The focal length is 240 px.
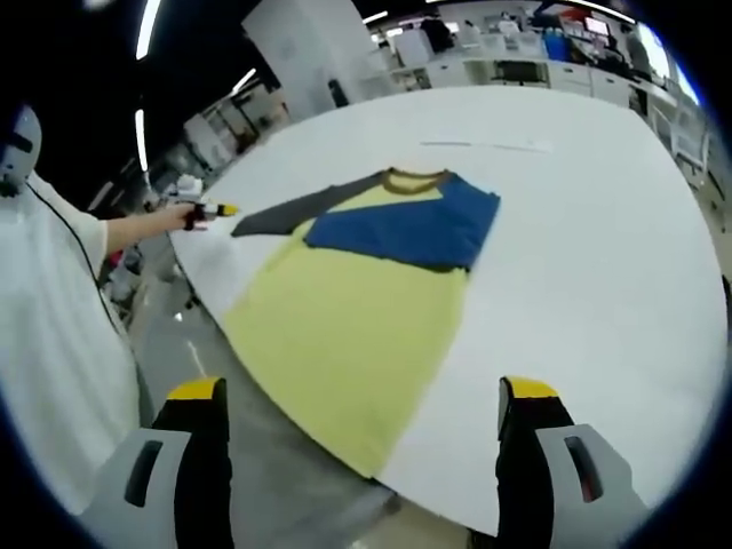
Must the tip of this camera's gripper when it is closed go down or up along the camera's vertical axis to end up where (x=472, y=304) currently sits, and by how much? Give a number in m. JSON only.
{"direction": "up", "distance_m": 0.024}

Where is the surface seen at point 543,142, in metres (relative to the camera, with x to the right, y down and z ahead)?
(0.378, -0.276, 0.341)

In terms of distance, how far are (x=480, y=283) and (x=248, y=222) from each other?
619 mm

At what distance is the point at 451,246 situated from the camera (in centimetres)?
28.7

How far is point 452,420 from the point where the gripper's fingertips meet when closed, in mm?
117

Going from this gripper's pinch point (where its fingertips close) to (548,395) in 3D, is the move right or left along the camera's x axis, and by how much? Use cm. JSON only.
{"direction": "right", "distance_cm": 5.6}

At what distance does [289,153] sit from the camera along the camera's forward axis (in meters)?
0.934

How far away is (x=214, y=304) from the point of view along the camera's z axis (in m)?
0.461

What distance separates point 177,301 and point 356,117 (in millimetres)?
1720

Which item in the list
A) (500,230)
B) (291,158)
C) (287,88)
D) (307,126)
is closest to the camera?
(500,230)

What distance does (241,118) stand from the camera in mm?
4042

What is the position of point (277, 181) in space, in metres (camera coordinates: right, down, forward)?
(-0.289, -0.321, 0.752)

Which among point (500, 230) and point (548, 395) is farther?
point (500, 230)

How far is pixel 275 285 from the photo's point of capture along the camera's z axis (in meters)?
0.399

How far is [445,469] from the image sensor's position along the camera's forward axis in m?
0.154

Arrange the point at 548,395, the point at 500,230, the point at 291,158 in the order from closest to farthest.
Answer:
the point at 548,395, the point at 500,230, the point at 291,158

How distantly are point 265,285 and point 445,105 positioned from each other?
2.510ft

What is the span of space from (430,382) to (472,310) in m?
0.087

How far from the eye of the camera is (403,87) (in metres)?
2.394

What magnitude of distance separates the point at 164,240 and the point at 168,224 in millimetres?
1459

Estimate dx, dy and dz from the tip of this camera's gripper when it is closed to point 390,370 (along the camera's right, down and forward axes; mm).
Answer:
(18, 42, 107)

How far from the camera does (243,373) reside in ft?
1.065

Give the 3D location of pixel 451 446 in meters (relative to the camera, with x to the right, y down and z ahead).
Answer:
(0.079, 0.152, 0.166)

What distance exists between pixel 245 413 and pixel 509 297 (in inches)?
14.63

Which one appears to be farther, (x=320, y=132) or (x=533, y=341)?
(x=320, y=132)

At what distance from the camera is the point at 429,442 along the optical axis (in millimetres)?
177
